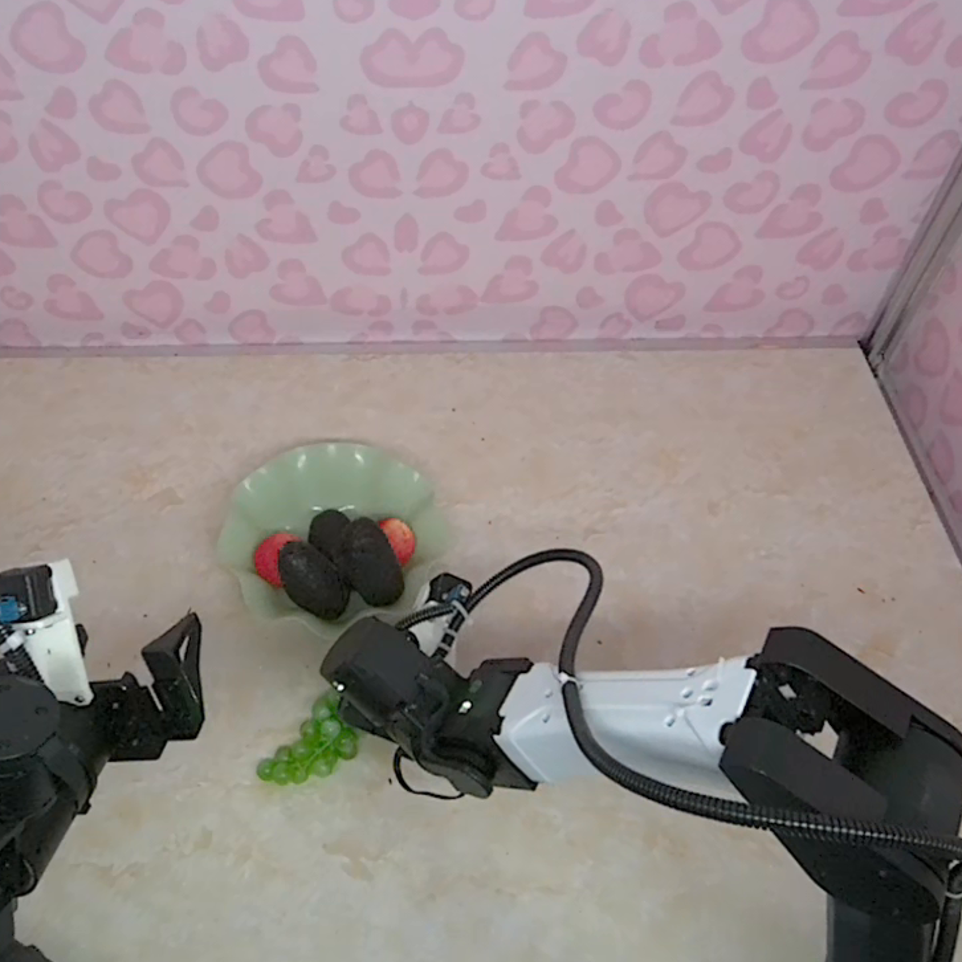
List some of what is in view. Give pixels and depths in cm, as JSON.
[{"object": "red apple", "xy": [268, 551], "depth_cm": 98.9}, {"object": "dark avocado", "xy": [313, 585], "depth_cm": 94.2}]
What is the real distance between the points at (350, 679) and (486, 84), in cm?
61.9
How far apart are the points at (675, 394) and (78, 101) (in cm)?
75.3
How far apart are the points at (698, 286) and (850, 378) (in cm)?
22.0
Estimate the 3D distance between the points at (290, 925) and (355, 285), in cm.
69.8
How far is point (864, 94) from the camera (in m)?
1.015
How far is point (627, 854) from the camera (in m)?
0.851
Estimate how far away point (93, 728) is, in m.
0.616
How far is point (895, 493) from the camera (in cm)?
110.5
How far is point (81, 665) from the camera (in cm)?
61.6
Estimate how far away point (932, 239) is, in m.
1.117
